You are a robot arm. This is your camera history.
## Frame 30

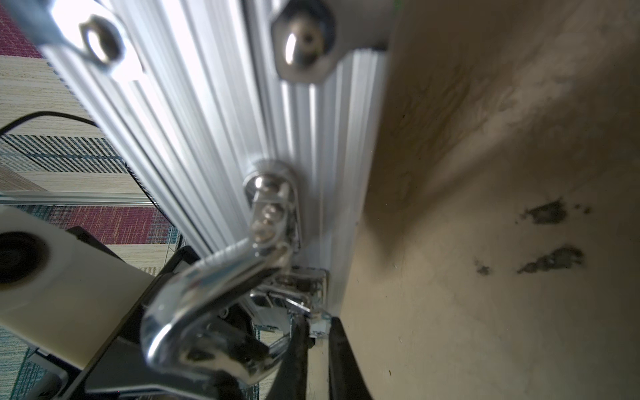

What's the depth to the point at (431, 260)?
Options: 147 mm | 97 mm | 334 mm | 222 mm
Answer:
147 mm
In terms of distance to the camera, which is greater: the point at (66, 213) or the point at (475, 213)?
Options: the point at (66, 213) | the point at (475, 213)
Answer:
the point at (66, 213)
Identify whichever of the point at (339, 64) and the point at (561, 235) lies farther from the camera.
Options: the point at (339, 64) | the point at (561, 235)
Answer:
the point at (561, 235)
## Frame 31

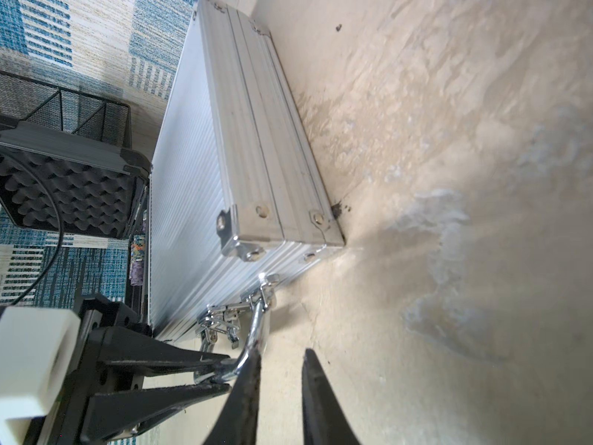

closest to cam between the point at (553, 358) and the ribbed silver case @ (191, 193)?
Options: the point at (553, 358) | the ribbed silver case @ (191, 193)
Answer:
the point at (553, 358)
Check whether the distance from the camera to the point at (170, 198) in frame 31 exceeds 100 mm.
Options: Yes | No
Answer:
Yes
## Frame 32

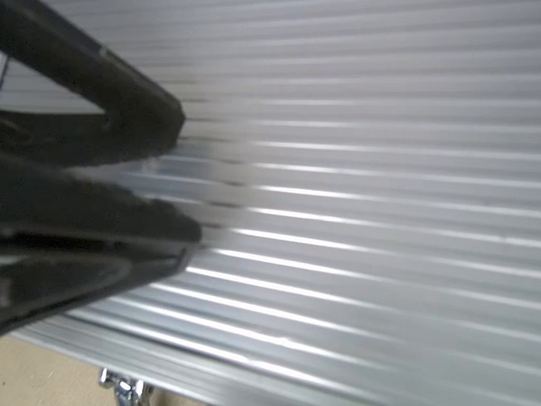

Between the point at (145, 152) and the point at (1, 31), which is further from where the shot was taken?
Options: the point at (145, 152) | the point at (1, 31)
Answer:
the point at (145, 152)
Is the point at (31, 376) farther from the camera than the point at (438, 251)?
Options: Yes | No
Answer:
Yes
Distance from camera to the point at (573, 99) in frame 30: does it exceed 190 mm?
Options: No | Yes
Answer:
No
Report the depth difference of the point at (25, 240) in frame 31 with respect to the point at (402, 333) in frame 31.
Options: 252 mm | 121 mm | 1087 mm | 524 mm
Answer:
524 mm
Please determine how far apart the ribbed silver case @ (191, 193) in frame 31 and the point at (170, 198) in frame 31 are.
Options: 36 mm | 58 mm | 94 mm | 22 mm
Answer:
58 mm
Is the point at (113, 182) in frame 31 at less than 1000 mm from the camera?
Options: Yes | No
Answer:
Yes
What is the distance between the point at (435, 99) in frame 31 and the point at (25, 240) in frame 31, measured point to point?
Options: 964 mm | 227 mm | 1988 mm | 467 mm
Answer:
964 mm
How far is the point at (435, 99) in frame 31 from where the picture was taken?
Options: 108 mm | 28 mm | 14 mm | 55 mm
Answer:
108 mm
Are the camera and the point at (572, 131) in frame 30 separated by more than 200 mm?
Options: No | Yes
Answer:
No
